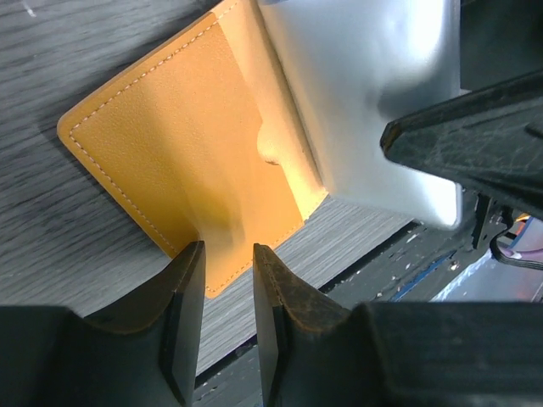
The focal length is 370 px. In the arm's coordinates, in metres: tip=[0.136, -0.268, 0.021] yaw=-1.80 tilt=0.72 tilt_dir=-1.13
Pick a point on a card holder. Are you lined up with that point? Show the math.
Card holder: pixel (184, 135)
Going straight down, the gripper lands at: (218, 243)
Offset right in the picture ~ -0.013 m
Offset up in the picture ~ 0.048 m
Picture right, in the arm's axes = (cos(yaw), sin(yaw)) = (cos(-1.80), sin(-1.80)) = (-0.227, -0.974)
Picture up, in the arm's axes = (-sin(yaw), cos(yaw)) = (0.974, -0.227)
Move = offset right * picture right + offset up * picture up = -0.013 * (-0.227, -0.974) + 0.048 * (0.974, -0.227) = (0.050, 0.002) m
New position = tip + move = (0.136, -0.268) + (0.050, 0.002) = (0.186, -0.266) m
Distance to move = sqrt(0.050**2 + 0.002**2) = 0.050 m
Lined up (within 0.02 m)? 0.050 >= 0.02, so no
